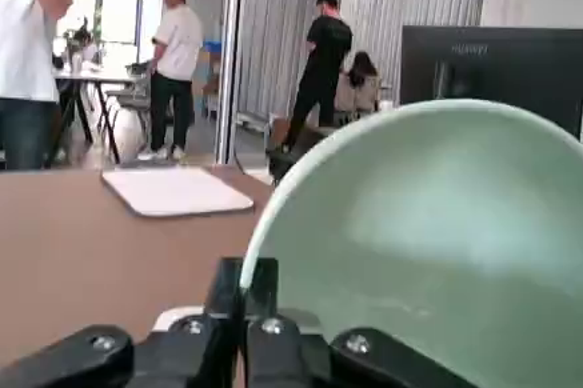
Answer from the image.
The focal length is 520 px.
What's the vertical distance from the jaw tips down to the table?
238 millimetres
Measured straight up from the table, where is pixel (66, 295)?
0 millimetres
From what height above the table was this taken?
309 millimetres
